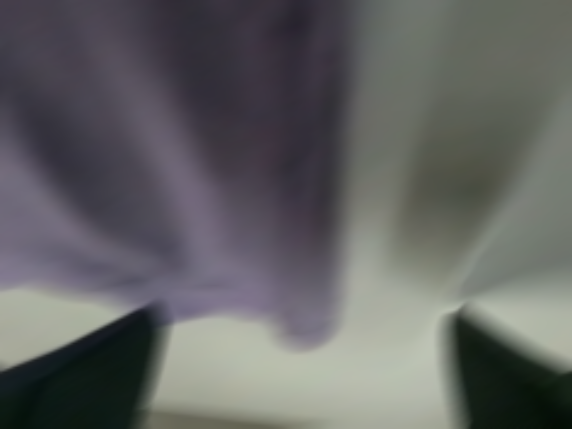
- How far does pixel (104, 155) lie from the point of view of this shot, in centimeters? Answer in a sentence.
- Pixel (104, 155) sits about 11.7 cm away.
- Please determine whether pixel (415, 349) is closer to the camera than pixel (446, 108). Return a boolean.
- false
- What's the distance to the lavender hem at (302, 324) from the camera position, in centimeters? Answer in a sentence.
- It's about 18.2 cm away.
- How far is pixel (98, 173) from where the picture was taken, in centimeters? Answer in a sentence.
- The camera is 12.2 cm from pixel (98, 173).
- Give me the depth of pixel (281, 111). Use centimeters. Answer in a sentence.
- I'd estimate 9.8 cm.
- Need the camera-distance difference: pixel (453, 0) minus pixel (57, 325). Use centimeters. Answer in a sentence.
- I'd say -14.6 cm.
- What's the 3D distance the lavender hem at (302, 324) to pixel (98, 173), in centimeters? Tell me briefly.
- About 9.1 cm, straight-line.
